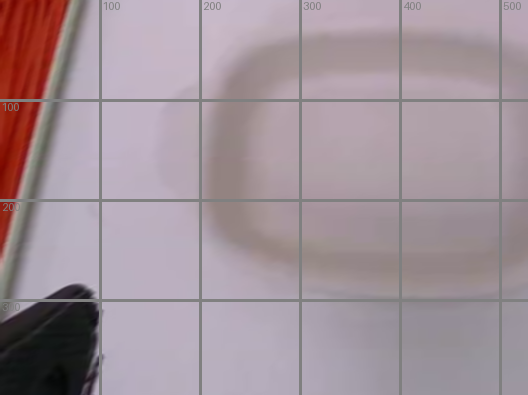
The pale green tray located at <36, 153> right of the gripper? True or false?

False

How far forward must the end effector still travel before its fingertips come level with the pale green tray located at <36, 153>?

22.1 cm

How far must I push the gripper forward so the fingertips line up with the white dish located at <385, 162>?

19.8 cm

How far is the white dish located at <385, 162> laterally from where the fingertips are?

Right: 2.9 cm

